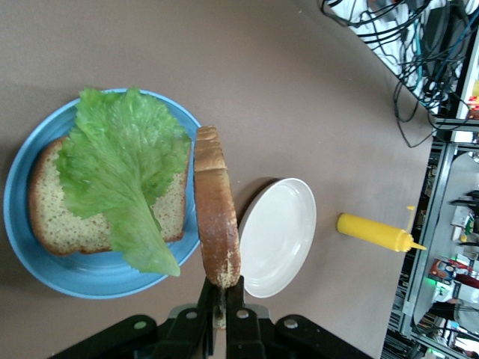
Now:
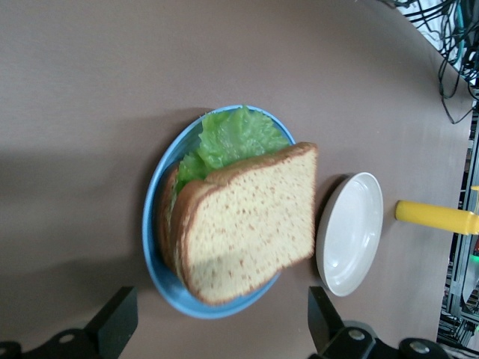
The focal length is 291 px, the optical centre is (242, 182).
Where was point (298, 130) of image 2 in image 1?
[220, 126]
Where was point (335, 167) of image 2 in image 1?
[266, 170]
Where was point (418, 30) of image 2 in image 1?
[374, 52]
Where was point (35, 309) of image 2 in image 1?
out of view
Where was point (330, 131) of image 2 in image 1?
[261, 133]
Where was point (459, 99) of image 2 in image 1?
[417, 125]
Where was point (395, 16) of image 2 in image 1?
[346, 34]
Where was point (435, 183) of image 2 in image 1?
[386, 202]
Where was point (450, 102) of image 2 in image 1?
[407, 126]
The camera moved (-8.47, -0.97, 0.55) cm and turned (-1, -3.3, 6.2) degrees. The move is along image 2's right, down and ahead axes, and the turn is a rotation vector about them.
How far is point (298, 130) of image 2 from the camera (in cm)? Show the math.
In image 1: (220, 126)
Lens distortion: small
With the camera's turn undone = (220, 126) rotated by (1, 3.3, -6.2) degrees = (231, 123)
Disparity in x = 231 - 298 = -67 px
Pixels from centre = 231 - 242 = -11 px
Depth = (focal length · move right - pixels from centre · move ahead) / disparity = (291 · (-8.47) - (-11) · 0.55) / (-67) = (-2464.77 - (-6.05)) / (-67) = -2458.72 / (-67) = 36.7 cm
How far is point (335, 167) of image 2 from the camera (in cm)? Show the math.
In image 1: (266, 170)
Lens distortion: small
With the camera's turn undone = (266, 170) rotated by (1, 3.3, -6.2) degrees = (281, 161)
Disparity in x = 281 - 335 = -54 px
Pixels from centre = 281 - 242 = 39 px
Depth = (focal length · move right - pixels from centre · move ahead) / disparity = (291 · (-8.47) - 39 · 0.55) / (-54) = (-2464.77 - 21.45) / (-54) = -2486.22 / (-54) = 46.0 cm
